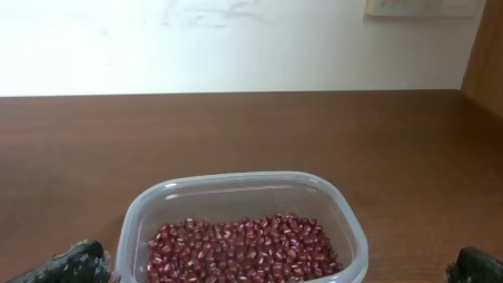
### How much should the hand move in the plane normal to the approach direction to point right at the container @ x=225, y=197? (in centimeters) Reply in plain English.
The alignment correction needed for the container @ x=225, y=197 in gripper coordinates is 4.8 centimetres to the left and 10.1 centimetres down.

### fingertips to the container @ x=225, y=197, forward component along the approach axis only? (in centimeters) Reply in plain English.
The forward distance from the fingertips along the tool axis to the container @ x=225, y=197 is 17.2 centimetres.

